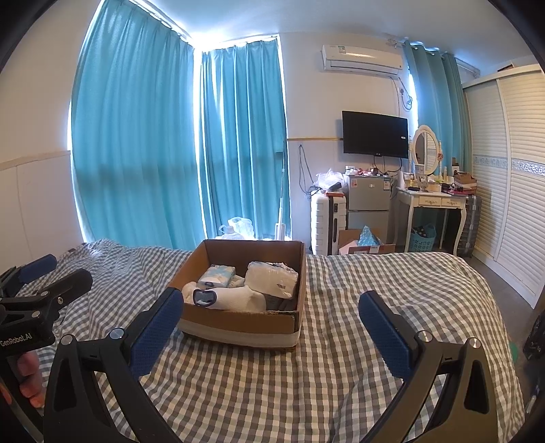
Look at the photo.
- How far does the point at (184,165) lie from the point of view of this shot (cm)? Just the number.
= 180.2
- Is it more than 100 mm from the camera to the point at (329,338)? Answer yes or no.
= yes
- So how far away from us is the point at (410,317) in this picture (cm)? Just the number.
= 29.8
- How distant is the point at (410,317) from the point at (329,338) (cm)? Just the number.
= 15.6
